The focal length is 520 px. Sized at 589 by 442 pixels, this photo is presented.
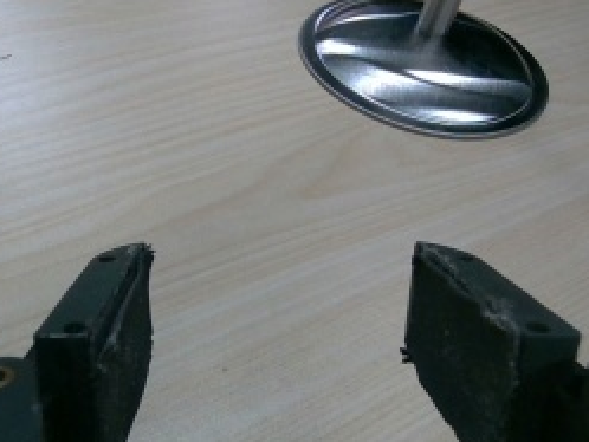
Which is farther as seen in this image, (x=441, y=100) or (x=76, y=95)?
(x=441, y=100)

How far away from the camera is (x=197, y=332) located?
0.179 metres

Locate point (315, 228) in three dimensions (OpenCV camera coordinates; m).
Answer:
(0.008, 0.003, 0.221)

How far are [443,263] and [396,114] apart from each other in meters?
0.196

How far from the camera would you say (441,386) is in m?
0.094

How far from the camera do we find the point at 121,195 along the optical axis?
21.3 centimetres

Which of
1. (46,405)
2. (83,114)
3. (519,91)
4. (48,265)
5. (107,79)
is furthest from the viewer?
(519,91)

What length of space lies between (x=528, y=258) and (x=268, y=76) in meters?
0.161

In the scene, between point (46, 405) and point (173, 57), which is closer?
point (46, 405)

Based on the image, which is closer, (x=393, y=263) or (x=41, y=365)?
(x=41, y=365)

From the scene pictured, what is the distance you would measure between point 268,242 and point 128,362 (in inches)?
5.25

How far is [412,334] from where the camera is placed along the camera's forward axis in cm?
10.8

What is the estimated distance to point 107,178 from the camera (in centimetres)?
21.8

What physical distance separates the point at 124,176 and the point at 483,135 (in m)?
0.186

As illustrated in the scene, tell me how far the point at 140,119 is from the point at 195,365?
0.132m

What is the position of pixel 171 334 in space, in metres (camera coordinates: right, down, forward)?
(-0.043, 0.040, 0.176)

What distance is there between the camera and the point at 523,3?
1.340 ft

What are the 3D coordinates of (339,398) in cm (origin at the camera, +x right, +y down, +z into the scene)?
(1.5, 6.0, 17.3)

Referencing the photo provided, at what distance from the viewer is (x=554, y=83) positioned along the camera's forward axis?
33.6cm

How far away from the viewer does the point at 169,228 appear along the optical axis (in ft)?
0.677

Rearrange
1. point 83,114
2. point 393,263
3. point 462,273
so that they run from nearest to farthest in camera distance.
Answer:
point 462,273
point 393,263
point 83,114

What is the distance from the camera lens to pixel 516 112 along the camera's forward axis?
0.299 metres

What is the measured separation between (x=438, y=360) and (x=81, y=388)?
0.061 metres
